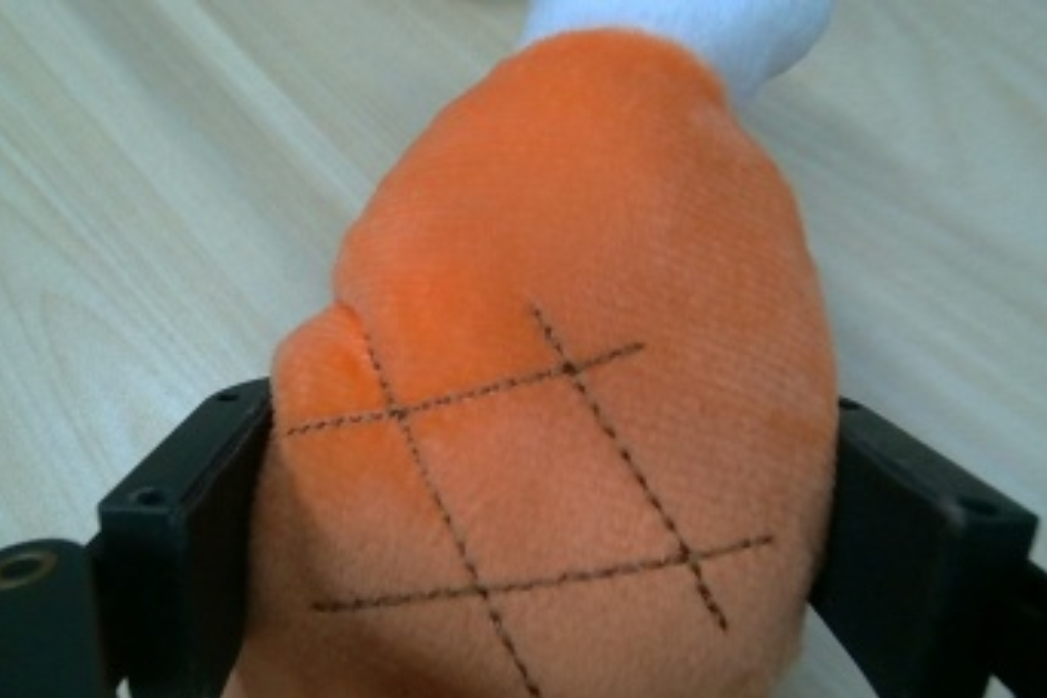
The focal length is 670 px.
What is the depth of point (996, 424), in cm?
12.6
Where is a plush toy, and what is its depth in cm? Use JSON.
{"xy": [543, 512], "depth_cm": 6.2}
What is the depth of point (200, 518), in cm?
6.4
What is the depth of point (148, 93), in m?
0.176
